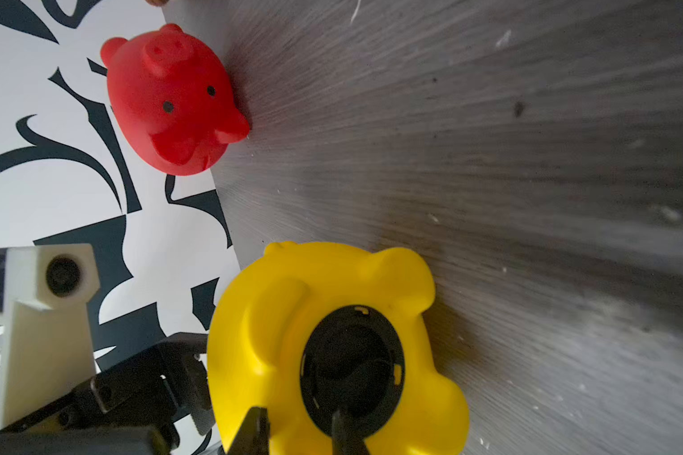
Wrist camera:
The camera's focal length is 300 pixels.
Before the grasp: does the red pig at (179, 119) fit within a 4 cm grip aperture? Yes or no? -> No.
